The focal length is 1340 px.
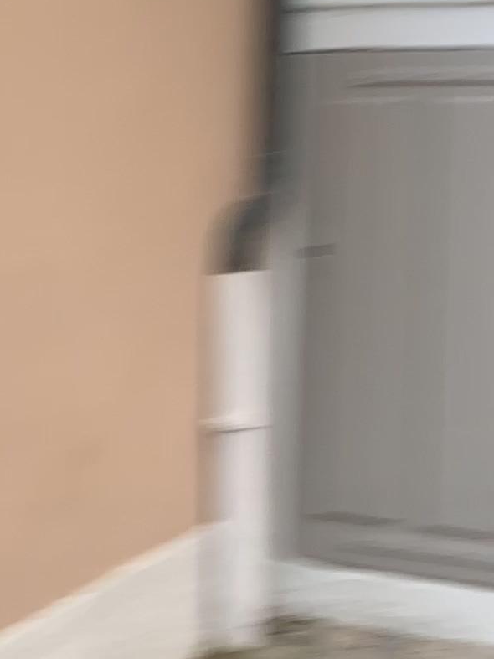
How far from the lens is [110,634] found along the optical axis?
2.54 meters

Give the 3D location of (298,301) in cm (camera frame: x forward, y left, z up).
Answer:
(333, -13, 7)

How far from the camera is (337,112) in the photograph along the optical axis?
3.33m

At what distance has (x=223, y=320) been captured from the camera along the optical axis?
291 cm

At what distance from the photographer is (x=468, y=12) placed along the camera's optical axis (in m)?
3.17

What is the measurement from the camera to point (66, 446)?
233cm

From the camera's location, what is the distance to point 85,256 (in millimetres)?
2334

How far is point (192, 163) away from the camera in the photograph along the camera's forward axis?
2.71 m

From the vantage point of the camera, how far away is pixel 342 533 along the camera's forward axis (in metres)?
3.40

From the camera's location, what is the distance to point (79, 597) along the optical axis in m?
2.40
